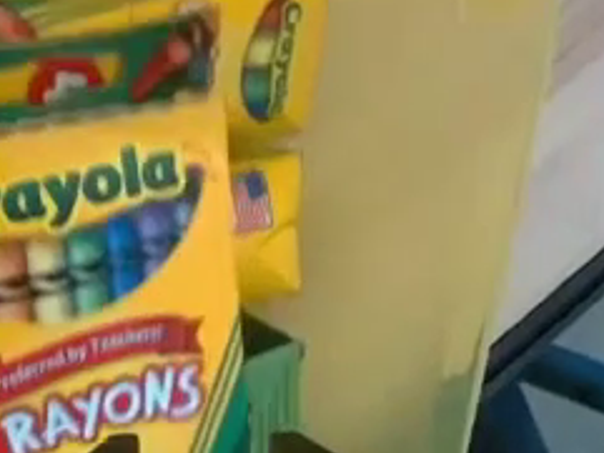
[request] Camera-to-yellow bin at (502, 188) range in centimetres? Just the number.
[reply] 17.6
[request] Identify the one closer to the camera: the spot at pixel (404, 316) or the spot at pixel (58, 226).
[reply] spot at pixel (58, 226)
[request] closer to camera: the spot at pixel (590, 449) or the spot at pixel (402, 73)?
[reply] spot at pixel (402, 73)
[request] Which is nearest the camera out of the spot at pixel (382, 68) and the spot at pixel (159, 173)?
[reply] spot at pixel (159, 173)
